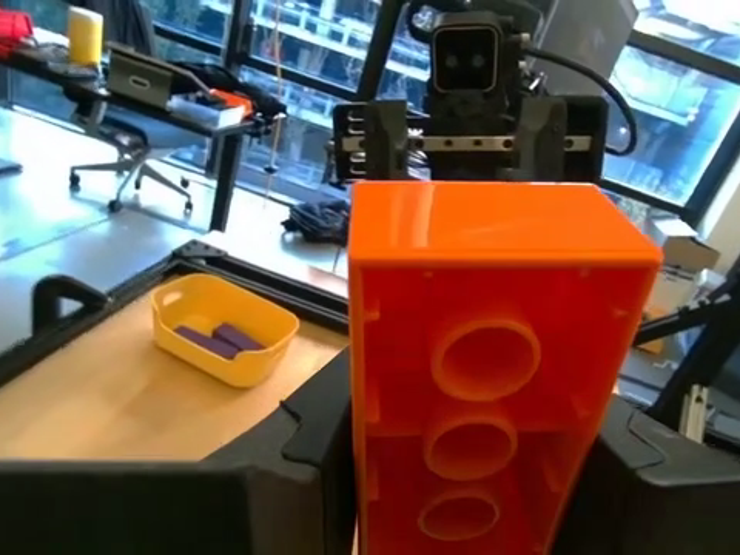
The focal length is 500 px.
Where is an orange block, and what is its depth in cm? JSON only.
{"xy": [503, 269], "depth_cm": 5.7}
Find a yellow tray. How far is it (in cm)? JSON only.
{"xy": [198, 301], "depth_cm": 60.9}
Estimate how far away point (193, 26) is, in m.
3.237
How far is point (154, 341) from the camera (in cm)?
57.2
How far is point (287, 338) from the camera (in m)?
0.552
